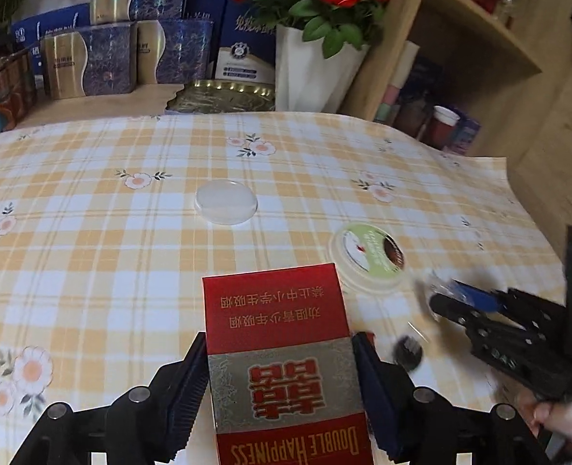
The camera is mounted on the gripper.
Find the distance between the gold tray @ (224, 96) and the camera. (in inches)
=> That's 23.3 inches.
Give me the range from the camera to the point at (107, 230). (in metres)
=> Around 0.246 metres.
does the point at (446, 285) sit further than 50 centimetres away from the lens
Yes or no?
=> No.
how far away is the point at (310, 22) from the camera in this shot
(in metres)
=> Its depth is about 0.359 metres.
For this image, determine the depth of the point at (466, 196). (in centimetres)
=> 48.6 centimetres.
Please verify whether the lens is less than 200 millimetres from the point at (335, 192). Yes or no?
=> No.
